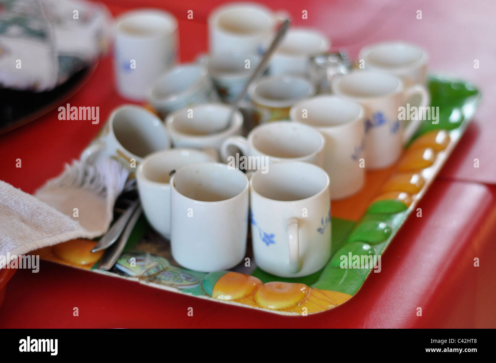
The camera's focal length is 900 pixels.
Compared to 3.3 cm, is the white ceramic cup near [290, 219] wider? yes
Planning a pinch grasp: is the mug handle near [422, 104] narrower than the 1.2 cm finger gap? no
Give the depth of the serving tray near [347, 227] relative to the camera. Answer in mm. 712 mm
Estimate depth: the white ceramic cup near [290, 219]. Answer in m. 0.631 m
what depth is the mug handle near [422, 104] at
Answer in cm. 82.3 cm
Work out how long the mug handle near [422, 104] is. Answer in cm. 5.6 cm
